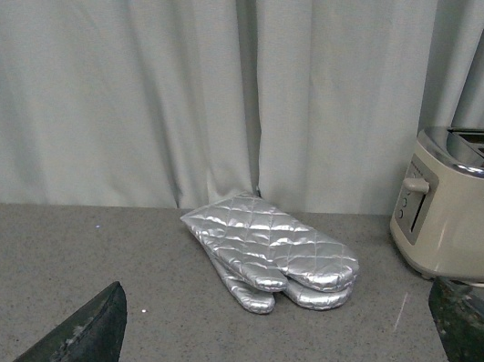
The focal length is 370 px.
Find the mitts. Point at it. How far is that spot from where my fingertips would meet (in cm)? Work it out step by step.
Where the fingertips would meet: pixel (276, 289), depth ~ 10.2 cm
Mitts: pixel (271, 250), depth ~ 54.0 cm
Forward = object depth - fingertip depth = 54.0 - 10.2 = 43.8 cm
Right of the fingertips ~ 3.7 cm
Down from the fingertips ~ 2.1 cm
Distance = sqrt(forward**2 + right**2 + down**2) = sqrt(43.8**2 + 3.7**2 + 2.1**2) = 44.0 cm
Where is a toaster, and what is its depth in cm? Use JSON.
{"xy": [462, 214], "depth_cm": 45.7}
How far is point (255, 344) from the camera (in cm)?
43.0
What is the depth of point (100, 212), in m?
0.669
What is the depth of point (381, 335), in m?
0.447
